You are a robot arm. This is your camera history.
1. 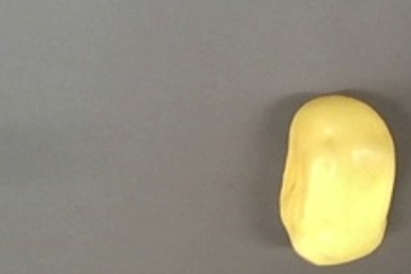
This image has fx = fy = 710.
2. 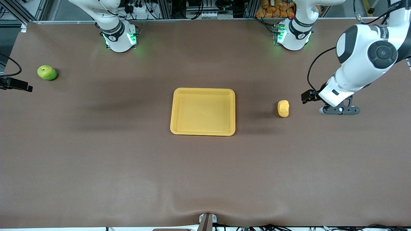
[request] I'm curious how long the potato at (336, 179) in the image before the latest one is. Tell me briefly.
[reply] Probably 3.5 inches.
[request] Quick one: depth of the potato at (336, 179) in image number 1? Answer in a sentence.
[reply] I'd estimate 13.9 inches.
